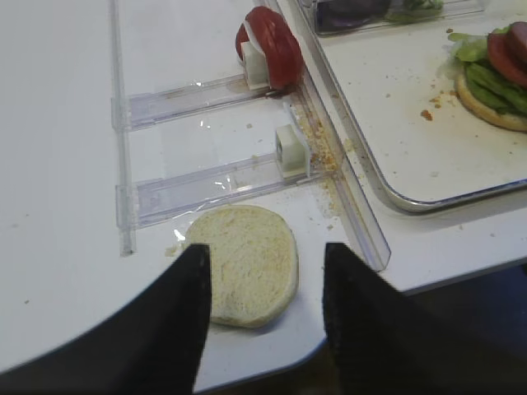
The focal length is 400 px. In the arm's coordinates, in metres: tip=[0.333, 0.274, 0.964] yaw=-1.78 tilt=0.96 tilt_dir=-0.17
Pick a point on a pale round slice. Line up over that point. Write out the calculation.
Pale round slice: pixel (249, 239)
Where the gripper would land: (281, 362)
Error right in the picture: about -0.019 m
Error up in the picture: about 0.078 m
Picture right, in the arm's axes = (cos(yaw), sin(yaw)) = (cos(-1.78), sin(-1.78)) = (-0.208, -0.978)
Picture up, in the arm's axes = (-sin(yaw), cos(yaw)) = (0.978, -0.208)
Move = error right * picture right + error up * picture up = -0.019 * (-0.208, -0.978) + 0.078 * (0.978, -0.208) = (0.080, 0.002) m
Target = tip + move = (0.333, 0.274) + (0.080, 0.002) = (0.413, 0.276) m
Length of the move = sqrt(0.080^2 + 0.002^2) = 0.080 m
Lined up before the move (within 0.02 m)? 0.080 >= 0.02, so no
